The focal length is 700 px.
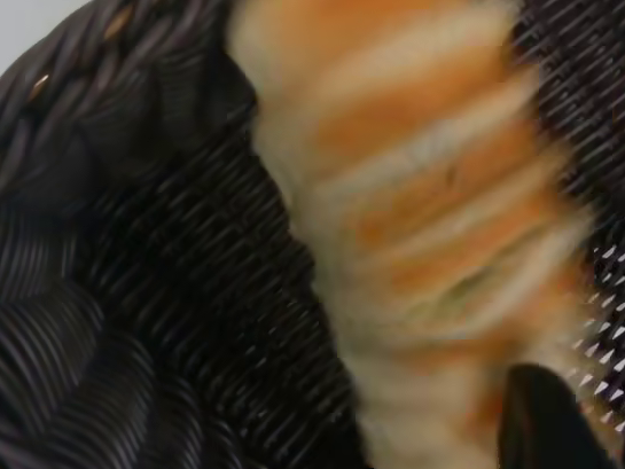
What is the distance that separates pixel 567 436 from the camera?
9.9 cm

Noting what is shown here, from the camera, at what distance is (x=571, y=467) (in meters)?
0.092

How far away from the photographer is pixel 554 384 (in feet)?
0.378

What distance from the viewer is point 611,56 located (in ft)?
1.131

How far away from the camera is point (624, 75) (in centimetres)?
34.8
